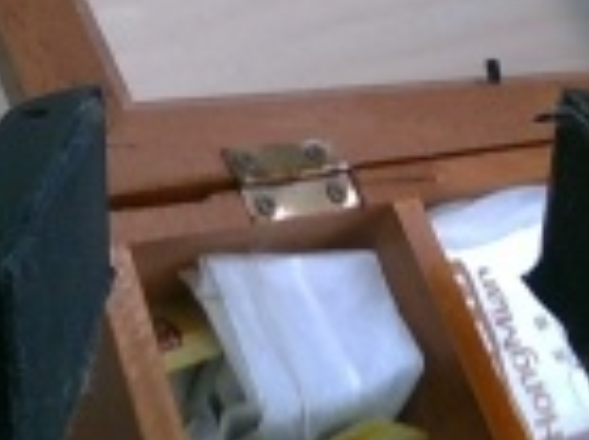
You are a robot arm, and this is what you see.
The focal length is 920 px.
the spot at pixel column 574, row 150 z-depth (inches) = 3.7
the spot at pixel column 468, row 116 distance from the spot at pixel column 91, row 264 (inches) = 5.0
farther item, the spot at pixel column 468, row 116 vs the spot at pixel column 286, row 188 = spot at pixel column 468, row 116
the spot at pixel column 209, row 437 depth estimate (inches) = 6.1
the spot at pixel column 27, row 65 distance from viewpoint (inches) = 6.3
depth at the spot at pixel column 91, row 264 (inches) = 3.7
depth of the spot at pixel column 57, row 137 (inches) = 3.5
